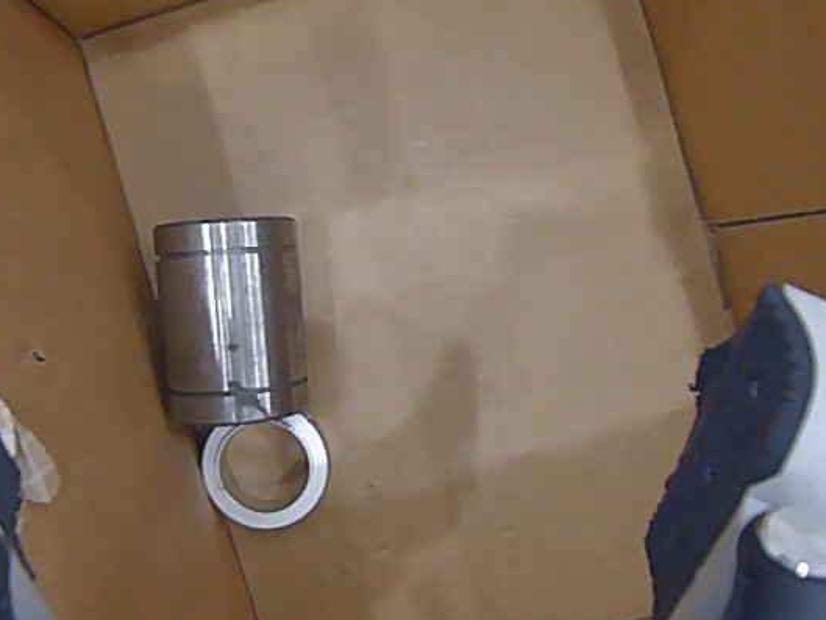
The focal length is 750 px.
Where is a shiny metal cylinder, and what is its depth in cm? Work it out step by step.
Location: (230, 283)
Endpoints: (224, 220), (238, 423)
Apparent span = √((238 - 224)² + (423 - 220)²) = 203 px
Actual span ≈ 6.8 cm
Depth = focal length × actual span / apparent span = 750 × 6.8 / 203 = 25.1 cm
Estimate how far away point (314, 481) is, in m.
0.291
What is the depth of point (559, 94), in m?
0.292
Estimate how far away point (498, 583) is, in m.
0.301
